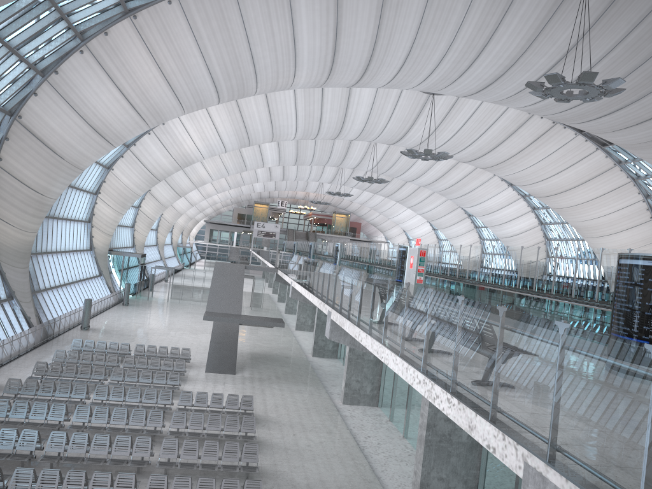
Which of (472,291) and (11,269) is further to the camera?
(11,269)

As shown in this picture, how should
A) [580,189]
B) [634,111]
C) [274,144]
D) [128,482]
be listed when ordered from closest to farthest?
[128,482] → [634,111] → [580,189] → [274,144]

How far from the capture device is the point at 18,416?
653 inches

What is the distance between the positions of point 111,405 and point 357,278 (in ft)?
38.9

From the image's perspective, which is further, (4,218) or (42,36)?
(4,218)

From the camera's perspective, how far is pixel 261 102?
4319cm

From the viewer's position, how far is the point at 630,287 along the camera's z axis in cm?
850

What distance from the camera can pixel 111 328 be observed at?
3504 centimetres

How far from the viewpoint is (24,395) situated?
19.3 meters

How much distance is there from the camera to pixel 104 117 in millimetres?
27367

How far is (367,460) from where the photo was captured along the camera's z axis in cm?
1791

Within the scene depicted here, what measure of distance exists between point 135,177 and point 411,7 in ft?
90.9

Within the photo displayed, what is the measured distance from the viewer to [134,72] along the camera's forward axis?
25.9m

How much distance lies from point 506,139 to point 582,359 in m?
46.7

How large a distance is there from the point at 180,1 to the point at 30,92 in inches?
297

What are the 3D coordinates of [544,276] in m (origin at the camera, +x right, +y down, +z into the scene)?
(6.21, 0.90, 16.07)

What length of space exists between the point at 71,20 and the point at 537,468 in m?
23.3

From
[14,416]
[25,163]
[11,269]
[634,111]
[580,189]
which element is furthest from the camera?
[580,189]

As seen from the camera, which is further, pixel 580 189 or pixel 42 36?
pixel 580 189

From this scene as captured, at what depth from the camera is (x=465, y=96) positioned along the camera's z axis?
118 feet

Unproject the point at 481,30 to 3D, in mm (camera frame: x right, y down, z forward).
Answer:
(7620, -10456, 27638)

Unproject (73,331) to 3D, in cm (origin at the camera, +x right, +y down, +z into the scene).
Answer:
(-1468, 505, 3283)

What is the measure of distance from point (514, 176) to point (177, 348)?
37722 millimetres
